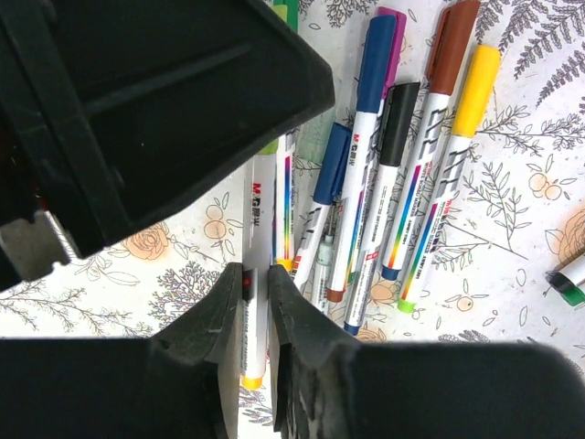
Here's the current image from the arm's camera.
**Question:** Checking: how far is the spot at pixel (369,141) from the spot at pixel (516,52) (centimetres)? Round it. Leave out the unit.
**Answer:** 9

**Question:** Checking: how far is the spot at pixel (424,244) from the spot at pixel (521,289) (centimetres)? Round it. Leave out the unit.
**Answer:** 7

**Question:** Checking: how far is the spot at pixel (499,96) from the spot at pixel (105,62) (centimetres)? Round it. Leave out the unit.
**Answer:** 19

